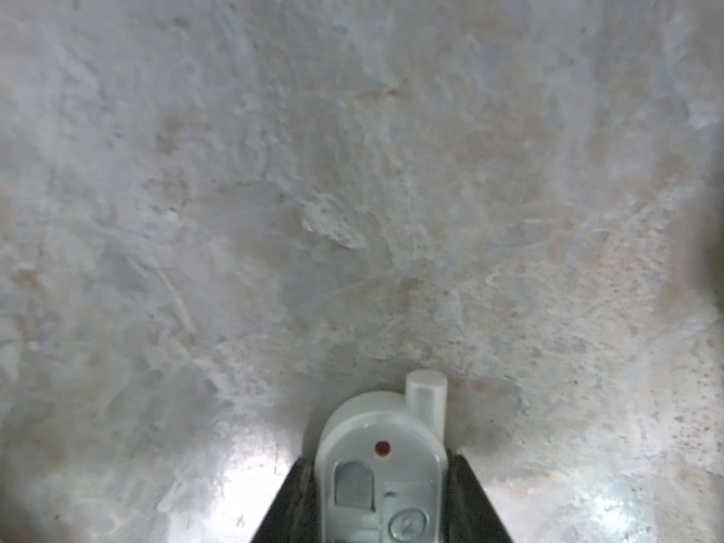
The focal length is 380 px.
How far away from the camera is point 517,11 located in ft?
0.261

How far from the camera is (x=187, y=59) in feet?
0.257

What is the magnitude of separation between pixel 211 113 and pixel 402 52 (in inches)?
1.59

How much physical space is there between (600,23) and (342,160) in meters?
0.061

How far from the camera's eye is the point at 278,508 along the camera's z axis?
7.4 centimetres

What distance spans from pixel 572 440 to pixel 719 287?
0.164 feet

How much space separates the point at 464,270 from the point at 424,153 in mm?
26

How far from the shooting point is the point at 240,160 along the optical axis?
0.268 feet

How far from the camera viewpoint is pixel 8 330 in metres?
0.084

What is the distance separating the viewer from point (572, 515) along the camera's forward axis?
0.098 m

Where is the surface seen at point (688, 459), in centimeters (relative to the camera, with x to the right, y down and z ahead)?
(8.7, 4.7, 9.6)

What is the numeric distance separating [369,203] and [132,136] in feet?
0.161

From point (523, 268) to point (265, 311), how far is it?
6.0 cm

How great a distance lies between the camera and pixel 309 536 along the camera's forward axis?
67mm

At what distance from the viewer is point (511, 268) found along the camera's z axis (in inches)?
3.46

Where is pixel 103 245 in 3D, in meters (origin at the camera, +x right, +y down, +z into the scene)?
(-0.054, -0.005, 0.082)

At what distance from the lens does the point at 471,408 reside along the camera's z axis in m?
0.092

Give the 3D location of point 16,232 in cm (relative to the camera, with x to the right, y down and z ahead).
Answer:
(-7.0, -0.7, 8.1)
